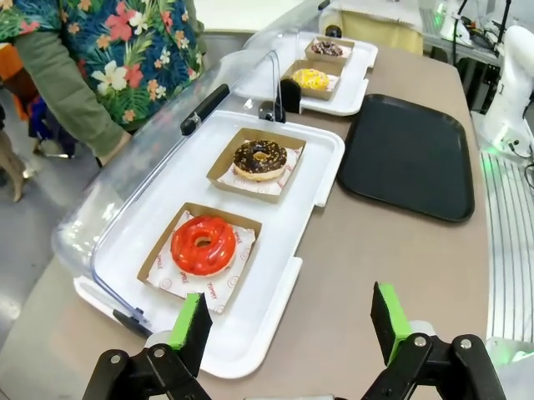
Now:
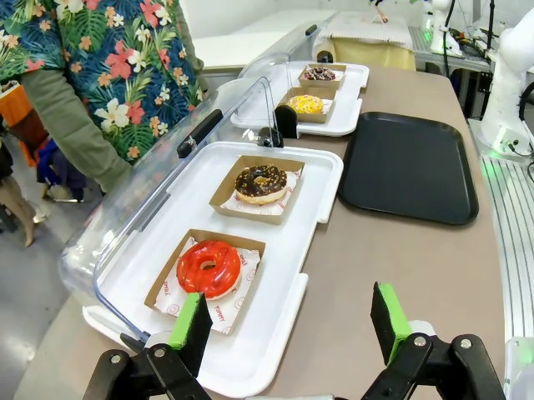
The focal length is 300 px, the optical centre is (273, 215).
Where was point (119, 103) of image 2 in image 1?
[117, 66]
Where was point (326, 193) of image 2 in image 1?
[325, 176]
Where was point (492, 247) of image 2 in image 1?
[483, 248]
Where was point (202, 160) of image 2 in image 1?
[200, 130]
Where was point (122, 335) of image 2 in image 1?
[114, 311]
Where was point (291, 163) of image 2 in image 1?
[292, 141]
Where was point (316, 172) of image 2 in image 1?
[317, 152]
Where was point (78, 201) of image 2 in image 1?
[68, 156]
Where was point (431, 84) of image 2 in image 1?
[438, 72]
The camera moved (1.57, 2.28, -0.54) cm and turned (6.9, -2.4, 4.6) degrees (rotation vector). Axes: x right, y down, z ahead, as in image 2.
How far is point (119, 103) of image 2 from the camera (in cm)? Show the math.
In image 1: (117, 66)
Lens distortion: too large to triangulate
Depth by eye ≈ 54.9 cm
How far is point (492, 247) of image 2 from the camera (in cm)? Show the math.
In image 1: (483, 248)
Lens distortion: too large to triangulate
Depth by eye ≈ 40.2 cm
